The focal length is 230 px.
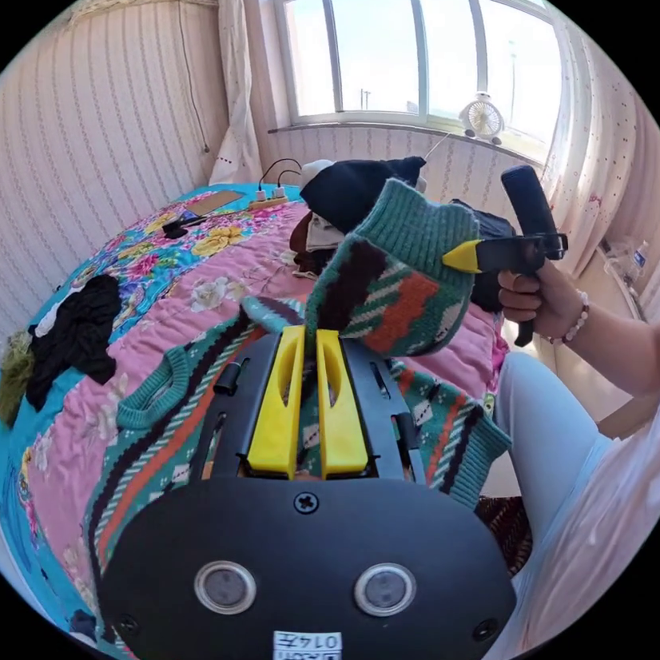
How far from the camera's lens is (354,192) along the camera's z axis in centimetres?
46.2

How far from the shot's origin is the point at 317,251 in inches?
22.29

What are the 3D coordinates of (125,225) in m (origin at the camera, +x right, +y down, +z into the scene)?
(-1.428, -0.743, 1.071)

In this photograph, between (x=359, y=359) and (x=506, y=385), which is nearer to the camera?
(x=359, y=359)

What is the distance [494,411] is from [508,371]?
9.9 cm

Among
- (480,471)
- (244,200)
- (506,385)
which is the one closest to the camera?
(480,471)

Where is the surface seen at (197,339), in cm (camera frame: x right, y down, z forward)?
(-28.8, 2.2, 44.0)

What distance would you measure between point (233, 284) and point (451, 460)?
64.4 cm

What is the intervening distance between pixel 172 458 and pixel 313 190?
2.062 feet

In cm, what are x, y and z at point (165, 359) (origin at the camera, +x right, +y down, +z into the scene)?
(-35.5, 6.4, 40.6)

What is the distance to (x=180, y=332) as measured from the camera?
48.1cm

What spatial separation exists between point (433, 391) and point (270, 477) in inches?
14.65

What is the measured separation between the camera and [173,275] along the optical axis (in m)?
0.662

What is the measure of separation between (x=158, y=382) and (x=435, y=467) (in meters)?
0.534

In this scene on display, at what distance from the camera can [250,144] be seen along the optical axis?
1393 mm

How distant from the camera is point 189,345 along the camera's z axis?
0.432 metres

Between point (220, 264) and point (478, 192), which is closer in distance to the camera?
point (220, 264)

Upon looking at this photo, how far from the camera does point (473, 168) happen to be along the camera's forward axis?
1.079 meters

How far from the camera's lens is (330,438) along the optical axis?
69 mm

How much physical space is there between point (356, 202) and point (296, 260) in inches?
9.48

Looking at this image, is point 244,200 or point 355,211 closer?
point 355,211

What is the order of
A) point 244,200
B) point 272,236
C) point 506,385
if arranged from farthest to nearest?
point 244,200 > point 272,236 > point 506,385

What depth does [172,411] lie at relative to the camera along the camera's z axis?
0.336 metres
